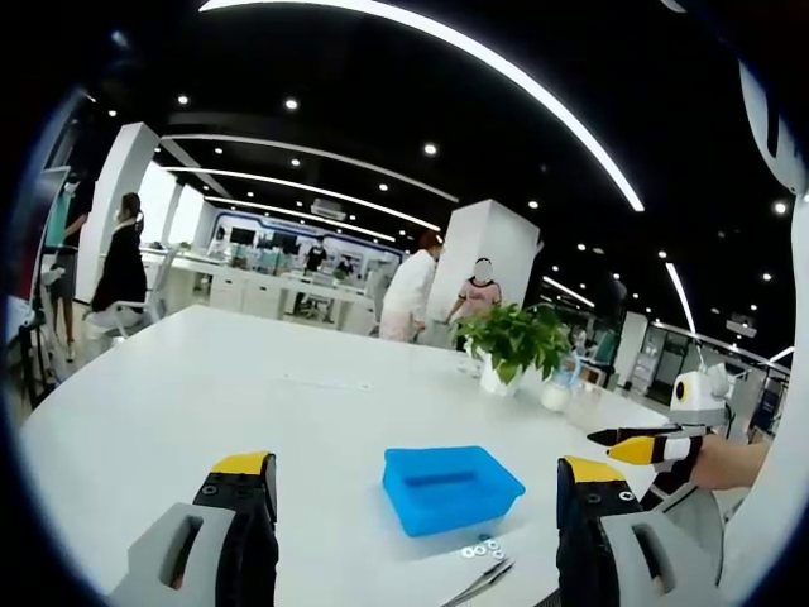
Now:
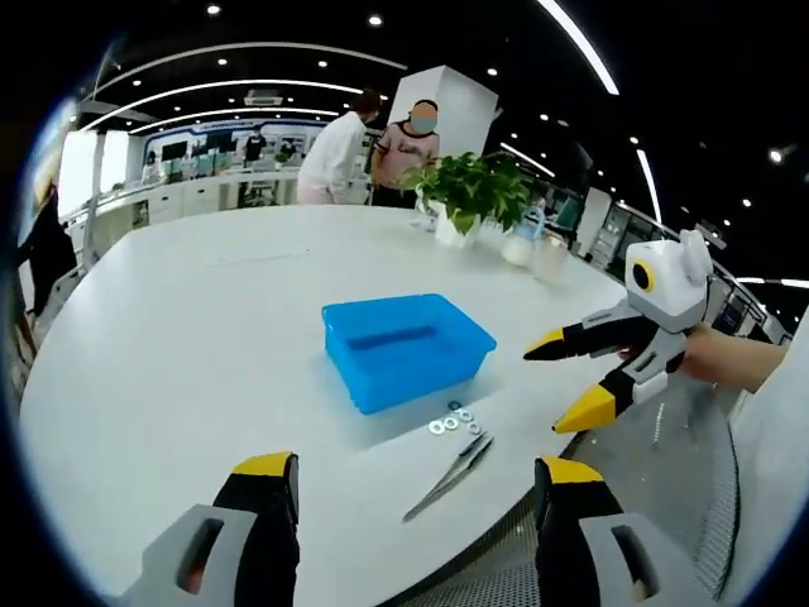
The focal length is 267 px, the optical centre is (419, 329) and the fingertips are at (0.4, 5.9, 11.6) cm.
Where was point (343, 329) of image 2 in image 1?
[402, 469]
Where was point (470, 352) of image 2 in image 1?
[502, 496]
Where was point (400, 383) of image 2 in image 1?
[444, 517]
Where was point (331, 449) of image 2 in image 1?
[378, 558]
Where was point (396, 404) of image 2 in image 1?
[437, 532]
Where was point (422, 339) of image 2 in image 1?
[464, 482]
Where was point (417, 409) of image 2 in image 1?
[454, 537]
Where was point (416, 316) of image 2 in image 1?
[461, 464]
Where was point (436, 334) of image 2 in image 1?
[476, 479]
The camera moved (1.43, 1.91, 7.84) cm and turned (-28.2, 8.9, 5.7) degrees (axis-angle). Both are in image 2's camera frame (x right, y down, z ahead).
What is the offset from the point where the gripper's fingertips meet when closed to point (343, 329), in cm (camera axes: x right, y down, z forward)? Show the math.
Match in image 1: (402, 469)
Lens distortion: too large to triangulate
Estimated depth ~ 30.5 cm
Right of the camera ~ -9.0 cm
Down from the camera ~ 0.0 cm
Offset = (right, down, depth) - fingertips = (-9.0, 0.0, 30.5) - (0.4, 5.9, 11.6) = (-9.4, -5.9, 18.9) cm
Between the fingers? no
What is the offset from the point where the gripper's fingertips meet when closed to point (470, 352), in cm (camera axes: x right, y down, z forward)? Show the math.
Match in image 1: (502, 496)
Lens distortion: too large to triangulate
Estimated depth ~ 28.0 cm
Right of the camera ~ 5.5 cm
Down from the camera ~ 2.4 cm
Offset = (right, down, depth) - fingertips = (5.5, 2.4, 28.0) - (0.4, 5.9, 11.6) = (5.1, -3.5, 16.4) cm
Between the fingers? no
